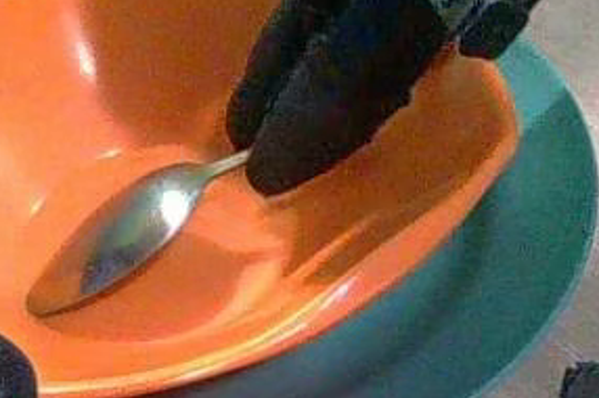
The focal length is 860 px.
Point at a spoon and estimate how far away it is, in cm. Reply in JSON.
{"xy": [141, 223], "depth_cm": 25.0}
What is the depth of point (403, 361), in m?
0.210
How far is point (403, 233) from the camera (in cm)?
18.2
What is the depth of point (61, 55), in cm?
28.5
